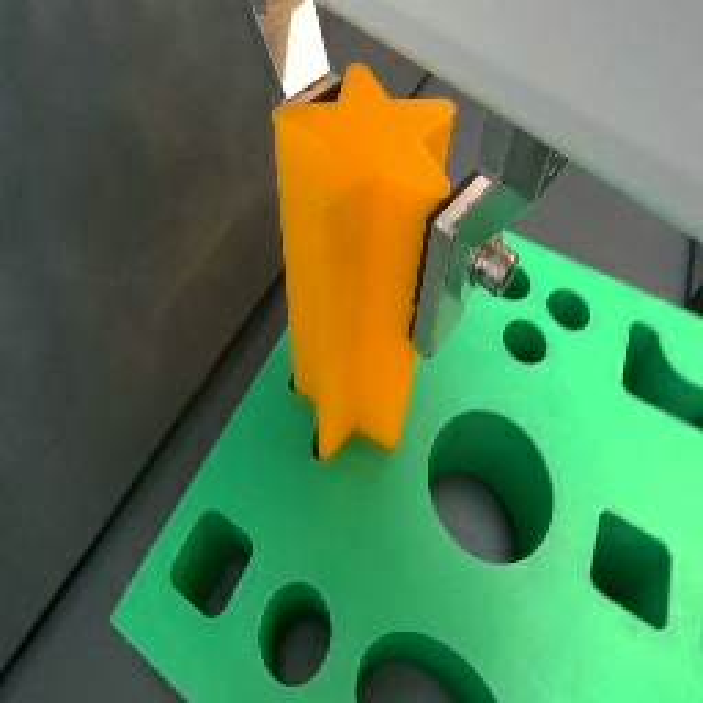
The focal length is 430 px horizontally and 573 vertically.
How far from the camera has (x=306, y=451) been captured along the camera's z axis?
0.199 m

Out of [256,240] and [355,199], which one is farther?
[256,240]

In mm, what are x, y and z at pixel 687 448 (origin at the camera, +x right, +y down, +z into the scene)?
(158, 33, 196)

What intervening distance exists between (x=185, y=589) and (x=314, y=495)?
65 mm

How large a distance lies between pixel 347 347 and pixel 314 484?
2.38 inches

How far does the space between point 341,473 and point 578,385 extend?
0.122 m

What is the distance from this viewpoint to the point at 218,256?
0.928 feet

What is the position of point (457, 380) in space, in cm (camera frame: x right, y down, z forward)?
(5.7, 1.0, 21.5)

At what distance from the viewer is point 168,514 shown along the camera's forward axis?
0.783 ft

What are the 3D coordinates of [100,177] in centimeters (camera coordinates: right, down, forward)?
(-13.3, -7.3, 23.3)

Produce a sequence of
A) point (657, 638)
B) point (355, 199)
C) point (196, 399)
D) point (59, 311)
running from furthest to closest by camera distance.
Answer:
point (196, 399), point (59, 311), point (657, 638), point (355, 199)

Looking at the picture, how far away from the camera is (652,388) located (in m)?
0.230

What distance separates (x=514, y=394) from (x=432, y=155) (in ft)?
0.377

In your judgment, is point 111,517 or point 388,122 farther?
point 111,517

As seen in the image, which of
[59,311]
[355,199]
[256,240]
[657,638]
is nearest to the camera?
[355,199]

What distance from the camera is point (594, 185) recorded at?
36.1 centimetres

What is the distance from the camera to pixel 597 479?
0.622ft

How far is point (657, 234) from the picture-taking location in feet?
1.090

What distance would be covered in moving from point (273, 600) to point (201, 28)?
259 mm

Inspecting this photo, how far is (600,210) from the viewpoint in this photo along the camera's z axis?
1.135 feet

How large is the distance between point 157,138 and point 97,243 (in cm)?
6.0

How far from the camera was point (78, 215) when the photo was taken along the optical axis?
0.740ft

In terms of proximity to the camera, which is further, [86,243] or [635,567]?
[86,243]
